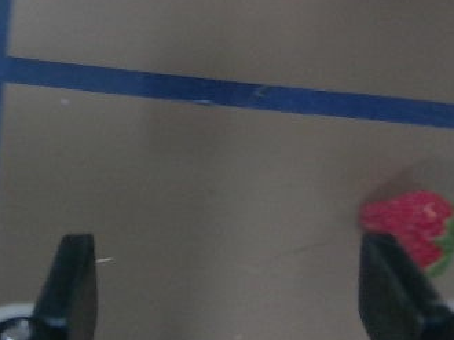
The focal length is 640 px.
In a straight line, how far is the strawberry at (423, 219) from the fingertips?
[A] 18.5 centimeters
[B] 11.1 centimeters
B
